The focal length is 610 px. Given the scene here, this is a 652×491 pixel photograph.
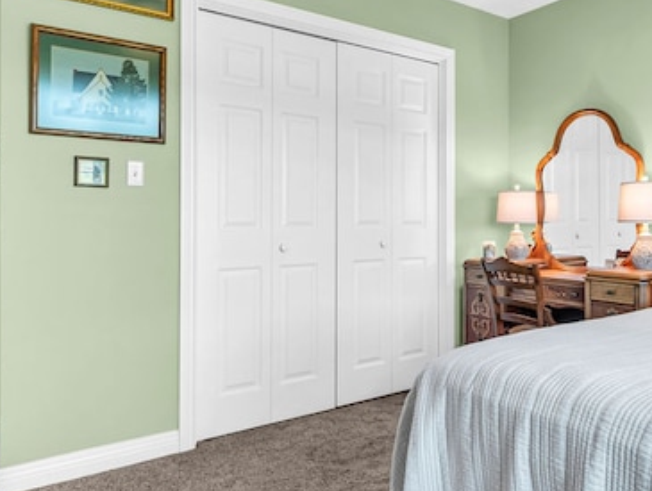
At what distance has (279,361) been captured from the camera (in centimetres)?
328

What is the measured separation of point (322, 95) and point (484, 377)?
7.45 ft

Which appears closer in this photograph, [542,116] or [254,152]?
[254,152]

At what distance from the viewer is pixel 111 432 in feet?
9.16

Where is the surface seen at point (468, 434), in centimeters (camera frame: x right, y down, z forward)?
(35, 46, 145)

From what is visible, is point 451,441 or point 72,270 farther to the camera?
point 72,270

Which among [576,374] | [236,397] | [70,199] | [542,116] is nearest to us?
[576,374]

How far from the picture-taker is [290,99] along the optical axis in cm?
326

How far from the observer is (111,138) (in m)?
2.75

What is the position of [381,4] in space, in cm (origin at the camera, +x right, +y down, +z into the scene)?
(33, -141, 350)

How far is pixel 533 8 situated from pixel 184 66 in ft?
7.66

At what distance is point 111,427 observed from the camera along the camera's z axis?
110 inches

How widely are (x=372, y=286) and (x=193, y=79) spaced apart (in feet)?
4.94

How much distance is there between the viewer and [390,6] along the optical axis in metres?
3.54

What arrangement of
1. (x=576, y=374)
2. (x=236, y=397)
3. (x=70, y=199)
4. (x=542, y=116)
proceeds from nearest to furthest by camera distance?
(x=576, y=374)
(x=70, y=199)
(x=236, y=397)
(x=542, y=116)

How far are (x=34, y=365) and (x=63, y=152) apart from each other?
87 cm

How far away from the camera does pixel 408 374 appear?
3762mm

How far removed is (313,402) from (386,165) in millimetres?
1422

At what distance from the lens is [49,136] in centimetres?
264

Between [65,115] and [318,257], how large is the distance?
1.40 meters

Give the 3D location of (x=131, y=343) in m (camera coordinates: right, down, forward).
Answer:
(-0.84, 0.43, 2.83)

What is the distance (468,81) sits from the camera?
12.7 ft

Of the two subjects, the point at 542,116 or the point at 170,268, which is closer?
the point at 170,268
